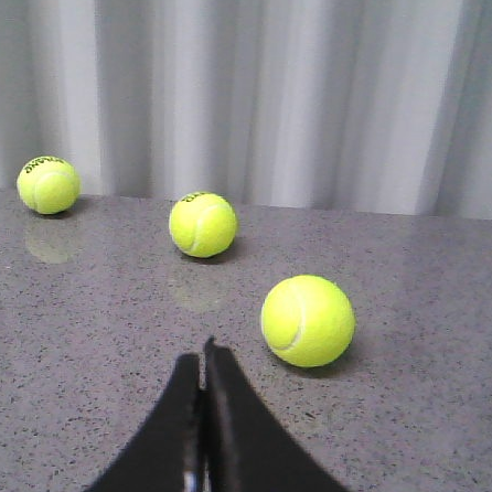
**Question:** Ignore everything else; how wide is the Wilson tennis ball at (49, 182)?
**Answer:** I'd estimate 0.067 m.

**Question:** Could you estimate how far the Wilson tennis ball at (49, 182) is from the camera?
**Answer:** Roughly 0.603 m.

